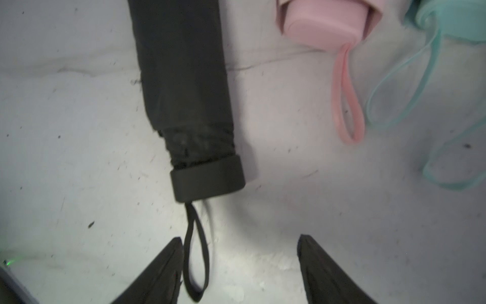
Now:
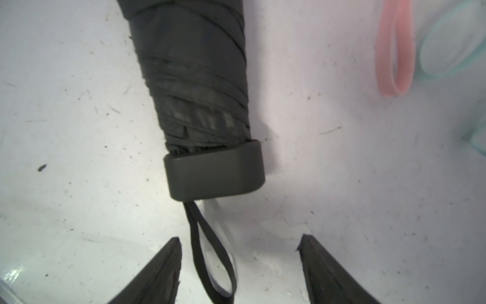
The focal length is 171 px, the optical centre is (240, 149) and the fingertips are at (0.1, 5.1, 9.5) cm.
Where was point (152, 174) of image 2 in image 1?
[174, 222]
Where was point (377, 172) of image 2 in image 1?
[353, 204]
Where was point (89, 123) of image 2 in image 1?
[125, 186]
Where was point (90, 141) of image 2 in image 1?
[127, 200]
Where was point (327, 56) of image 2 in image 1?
[299, 118]
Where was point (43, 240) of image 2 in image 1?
[91, 285]
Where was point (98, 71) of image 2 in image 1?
[131, 147]
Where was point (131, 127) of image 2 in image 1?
[157, 187]
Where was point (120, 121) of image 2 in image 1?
[148, 183]
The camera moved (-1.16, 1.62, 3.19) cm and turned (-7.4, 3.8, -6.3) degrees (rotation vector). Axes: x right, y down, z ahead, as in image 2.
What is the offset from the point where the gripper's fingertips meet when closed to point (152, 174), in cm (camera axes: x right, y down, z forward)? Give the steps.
In image 1: (174, 222)
Lens distortion: small, but non-square pixels can throw off triangulation
Estimated depth ≈ 11.4 cm
Right of the camera ≈ -5.9 cm
Down from the camera ≈ 1.5 cm
From the fingertips = (right, down, depth) - fingertips = (-5.9, 1.5, 11.4) - (0.1, 5.1, 9.5) = (-6.0, -3.6, 1.9) cm
Between the fingers? no
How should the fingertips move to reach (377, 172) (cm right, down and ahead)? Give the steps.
In image 1: (353, 204)
Lens distortion: small
Corrected for the turn = (353, 204) rotated by (7.4, -3.8, 6.3) degrees = (329, 189)
Parallax in x = 329 - 377 = -48 px
Pixels from centre = 329 - 240 = 89 px
Depth = (focal length * move right - pixels from centre * move ahead) / parallax = (171 * (-1.16) - 89 * 3.19) / (-48) = (-198.36 - 283.91) / (-48) = -482.27 / (-48) = 10.0 cm
Right of the camera ≈ 8.1 cm
Down from the camera ≈ 1.2 cm
From the fingertips = (right, down, depth) - fingertips = (8.1, 1.2, 10.0) - (0.1, 5.1, 9.5) = (8.0, -3.9, 0.5) cm
Between the fingers? no
